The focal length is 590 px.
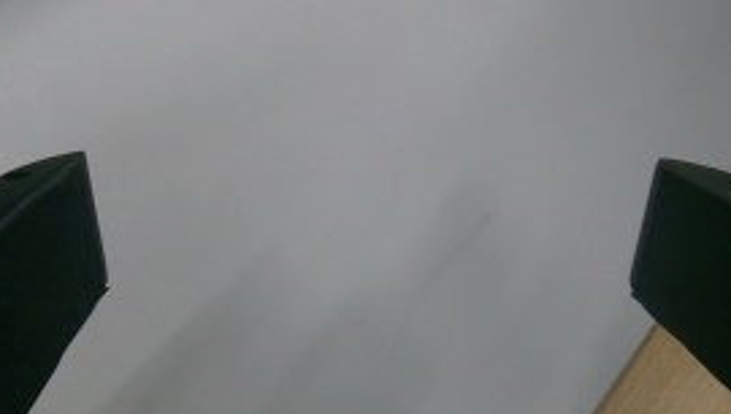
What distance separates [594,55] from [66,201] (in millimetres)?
155

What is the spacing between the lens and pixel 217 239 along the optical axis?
0.137m

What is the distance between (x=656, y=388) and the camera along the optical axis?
0.133 m

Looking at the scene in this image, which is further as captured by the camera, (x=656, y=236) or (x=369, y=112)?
(x=369, y=112)

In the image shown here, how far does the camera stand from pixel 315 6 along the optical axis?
0.584 ft

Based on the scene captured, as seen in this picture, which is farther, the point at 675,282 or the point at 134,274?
the point at 134,274

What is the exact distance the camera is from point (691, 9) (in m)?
0.196

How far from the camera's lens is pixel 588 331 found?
0.450 ft

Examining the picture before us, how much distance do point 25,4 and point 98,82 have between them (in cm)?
4.0

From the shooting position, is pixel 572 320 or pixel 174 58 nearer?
pixel 572 320

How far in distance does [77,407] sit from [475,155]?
11.1cm

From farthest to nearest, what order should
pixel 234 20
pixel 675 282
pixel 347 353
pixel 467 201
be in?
pixel 234 20 > pixel 467 201 > pixel 347 353 > pixel 675 282

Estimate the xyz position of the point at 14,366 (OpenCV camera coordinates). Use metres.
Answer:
(-0.046, 0.021, 0.074)

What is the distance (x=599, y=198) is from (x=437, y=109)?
1.90 inches

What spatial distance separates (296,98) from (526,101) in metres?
0.065

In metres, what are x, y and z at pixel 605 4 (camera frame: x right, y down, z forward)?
(0.077, -0.066, 0.192)

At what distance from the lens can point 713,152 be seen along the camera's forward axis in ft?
0.549

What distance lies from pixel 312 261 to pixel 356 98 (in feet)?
0.164

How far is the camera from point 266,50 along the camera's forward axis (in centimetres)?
16.7

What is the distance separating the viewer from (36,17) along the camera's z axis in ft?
0.538

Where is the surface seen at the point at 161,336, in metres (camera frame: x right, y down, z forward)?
(-0.044, 0.028, 0.125)

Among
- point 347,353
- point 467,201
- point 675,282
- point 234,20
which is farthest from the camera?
point 234,20

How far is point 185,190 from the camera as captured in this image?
0.143 meters
